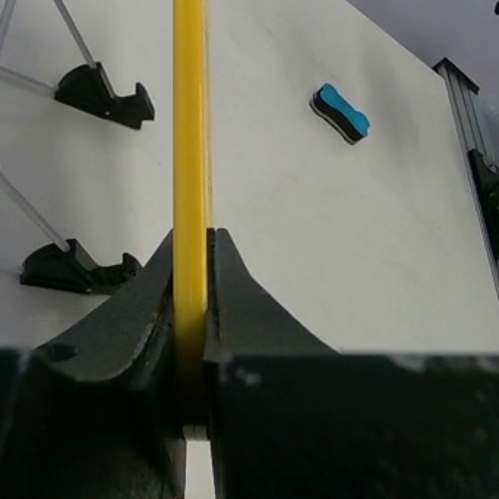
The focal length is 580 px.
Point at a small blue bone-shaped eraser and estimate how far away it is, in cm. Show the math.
Pixel: (329, 106)
Endpoints: (315, 92), (364, 136)
Size in the image = √((364 − 315)² + (136 − 92)²) = 66 px
Actual size ≈ 7.4 cm
Distance from the camera = focal length × actual size ÷ size in the image = 580 × 7.4 ÷ 66 = 65.0 cm
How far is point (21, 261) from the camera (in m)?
0.34
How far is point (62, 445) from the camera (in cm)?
4.2
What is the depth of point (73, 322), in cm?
33.7
